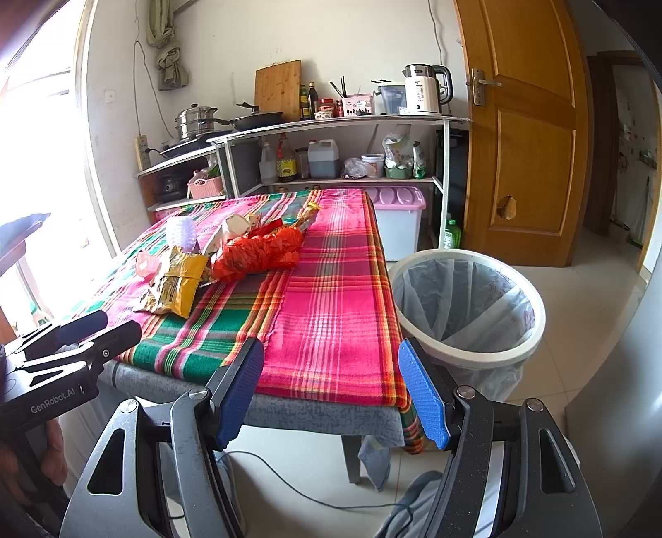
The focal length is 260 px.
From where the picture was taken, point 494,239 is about 42.7 inches away.
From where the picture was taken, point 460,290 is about 16.5 inches away.
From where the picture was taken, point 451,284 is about 16.5 inches away.
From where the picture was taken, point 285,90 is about 45.2 inches away.
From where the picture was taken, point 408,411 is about 6.4 inches away.
